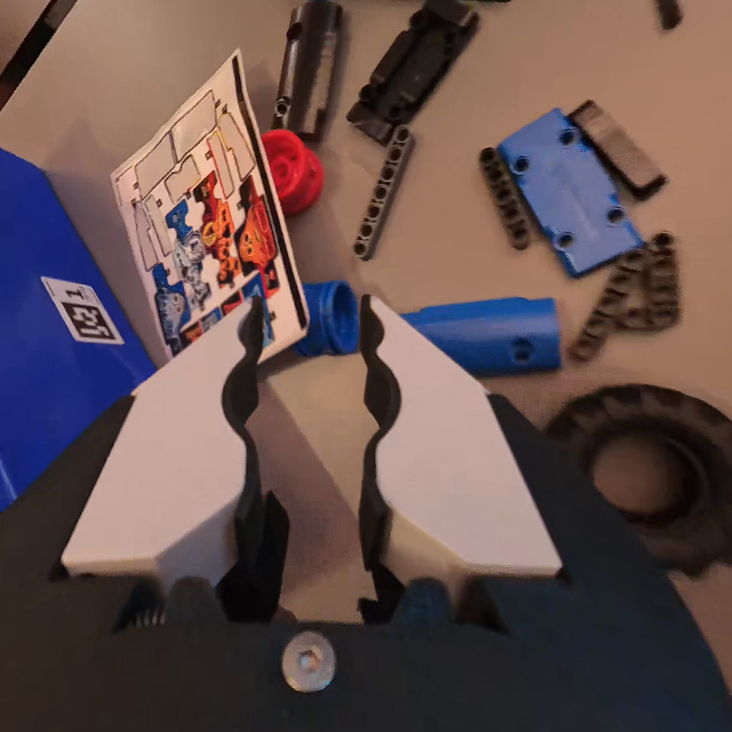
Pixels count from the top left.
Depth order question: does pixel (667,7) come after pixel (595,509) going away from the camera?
yep
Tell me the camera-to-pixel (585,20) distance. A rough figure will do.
~0.17m
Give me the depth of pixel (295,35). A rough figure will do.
~0.20m
